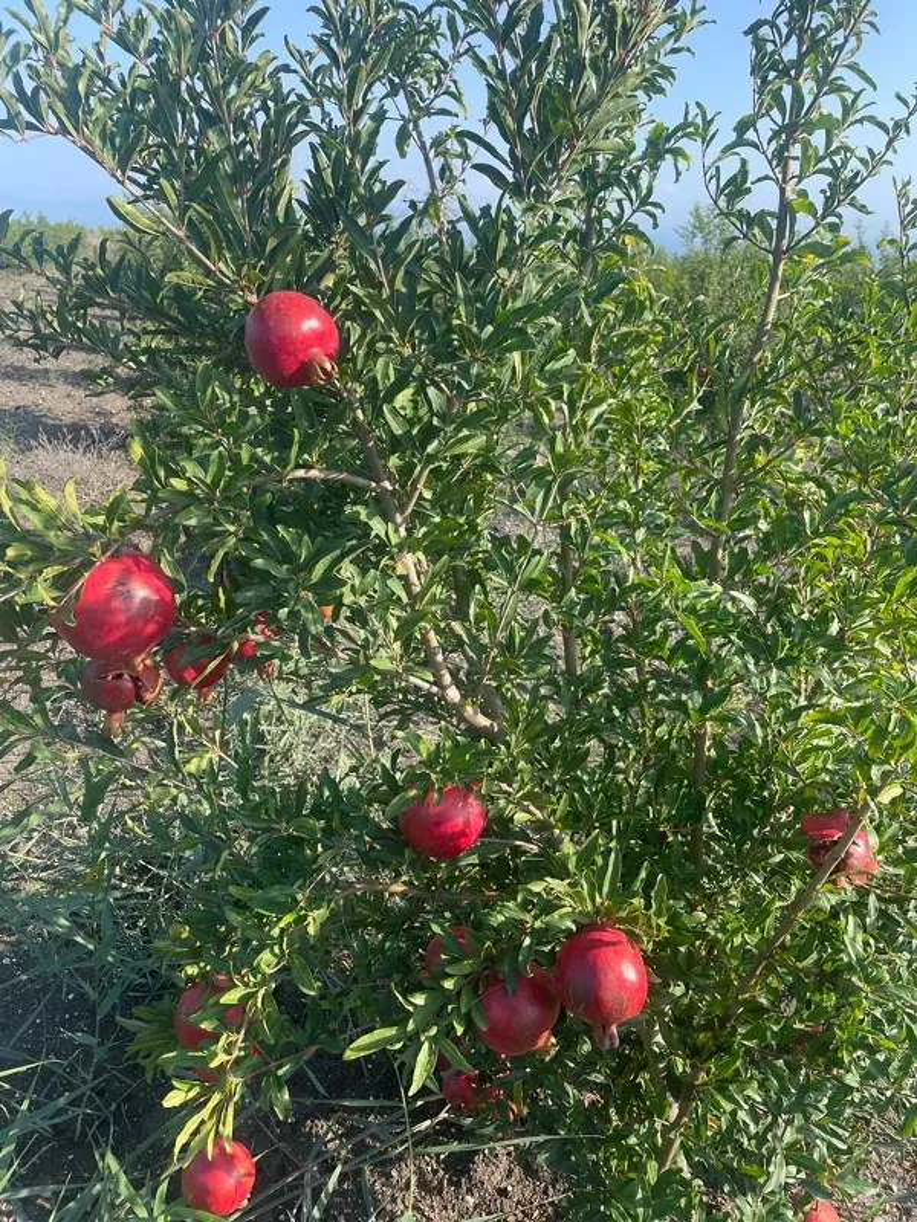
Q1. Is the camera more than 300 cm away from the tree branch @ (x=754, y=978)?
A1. no

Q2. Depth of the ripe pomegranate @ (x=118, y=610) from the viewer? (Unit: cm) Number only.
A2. 95.0

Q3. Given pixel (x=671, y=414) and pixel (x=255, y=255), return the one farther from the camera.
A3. pixel (x=671, y=414)

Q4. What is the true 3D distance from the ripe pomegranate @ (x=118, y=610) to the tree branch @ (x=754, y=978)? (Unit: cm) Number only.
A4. 70.7

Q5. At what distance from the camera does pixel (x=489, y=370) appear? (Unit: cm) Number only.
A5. 107.8

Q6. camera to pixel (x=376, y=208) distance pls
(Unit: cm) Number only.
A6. 103.8

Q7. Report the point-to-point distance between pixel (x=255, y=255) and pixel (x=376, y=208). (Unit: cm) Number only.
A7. 10.3

